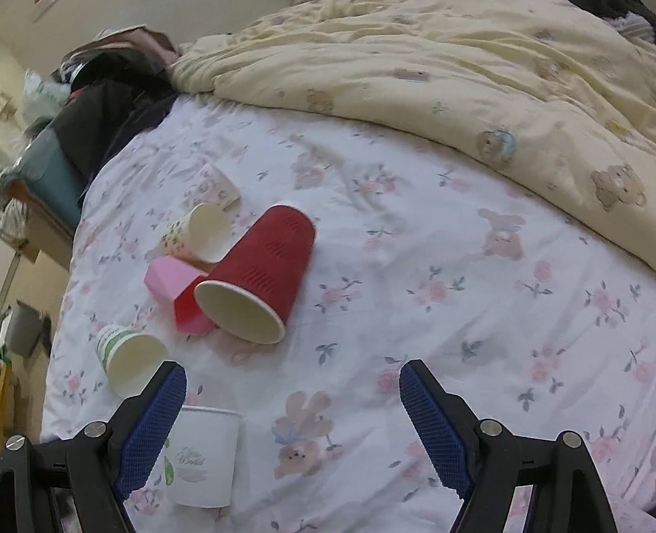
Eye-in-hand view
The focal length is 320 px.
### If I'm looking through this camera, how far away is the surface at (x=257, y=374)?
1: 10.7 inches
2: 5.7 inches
1

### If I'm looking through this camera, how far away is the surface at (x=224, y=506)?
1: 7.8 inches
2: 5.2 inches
1

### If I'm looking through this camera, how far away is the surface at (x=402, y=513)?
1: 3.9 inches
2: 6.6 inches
2

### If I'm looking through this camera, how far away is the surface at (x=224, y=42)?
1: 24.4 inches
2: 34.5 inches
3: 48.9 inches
2

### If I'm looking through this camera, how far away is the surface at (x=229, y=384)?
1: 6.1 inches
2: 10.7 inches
2

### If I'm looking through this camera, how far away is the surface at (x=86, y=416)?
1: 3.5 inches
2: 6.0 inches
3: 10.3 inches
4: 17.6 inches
3

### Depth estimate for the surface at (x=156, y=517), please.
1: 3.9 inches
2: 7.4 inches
2

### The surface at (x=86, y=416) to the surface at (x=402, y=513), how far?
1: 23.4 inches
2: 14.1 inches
2

